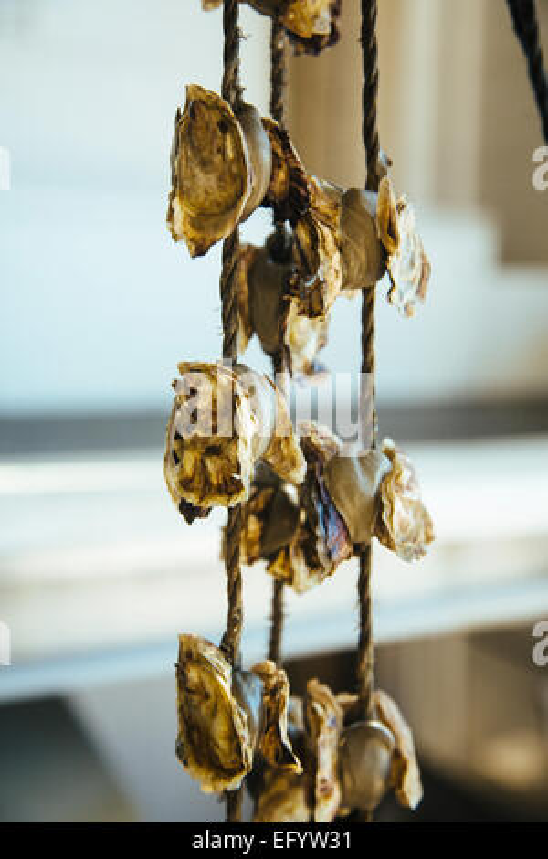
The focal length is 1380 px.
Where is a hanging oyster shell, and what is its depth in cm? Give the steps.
Pixel: (216, 169)
Edges: (201, 254), (225, 101)
Apparent span = √((225 − 201)² + (254 − 101)²) = 155 px
Real span ≈ 8.0 cm
Distance from the camera = focal length × real span / apparent span = 1380 × 8.0 / 155 = 71.2 cm
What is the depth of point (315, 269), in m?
0.766
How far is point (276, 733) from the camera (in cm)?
76.2
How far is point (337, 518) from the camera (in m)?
0.792
